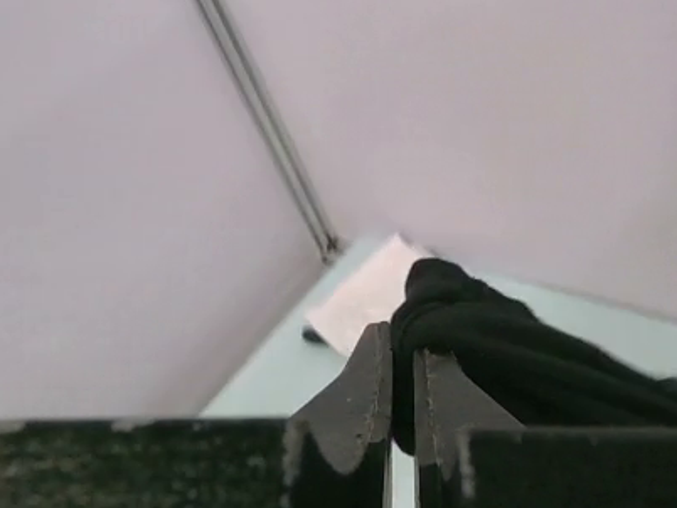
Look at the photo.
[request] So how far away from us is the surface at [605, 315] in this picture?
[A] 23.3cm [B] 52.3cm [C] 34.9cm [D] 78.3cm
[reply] D
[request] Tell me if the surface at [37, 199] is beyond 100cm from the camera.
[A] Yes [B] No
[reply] B
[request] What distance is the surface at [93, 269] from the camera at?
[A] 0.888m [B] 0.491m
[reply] A
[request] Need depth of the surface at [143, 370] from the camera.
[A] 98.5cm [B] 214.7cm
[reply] A
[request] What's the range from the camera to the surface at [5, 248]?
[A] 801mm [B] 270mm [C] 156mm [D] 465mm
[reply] A
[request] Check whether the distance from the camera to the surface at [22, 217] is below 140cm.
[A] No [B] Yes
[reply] B
